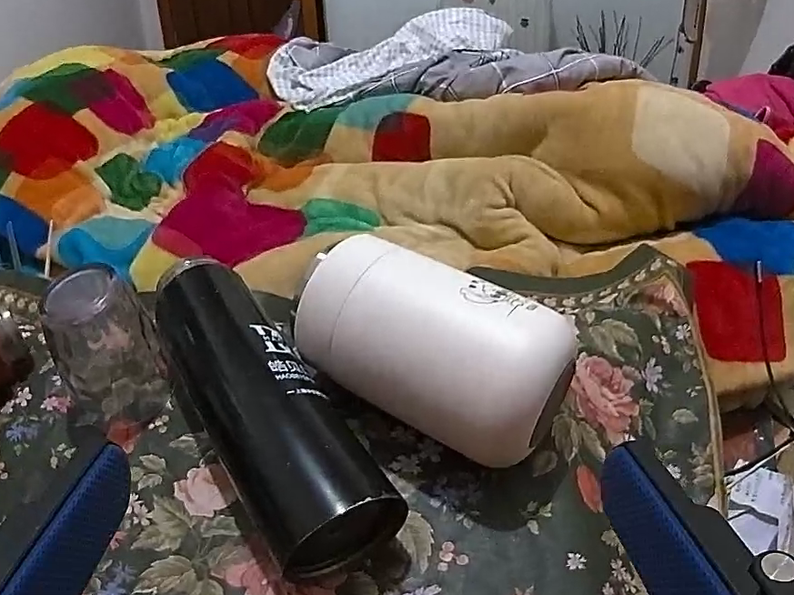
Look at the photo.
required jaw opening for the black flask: 2.3 inches.
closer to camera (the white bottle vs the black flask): The black flask.
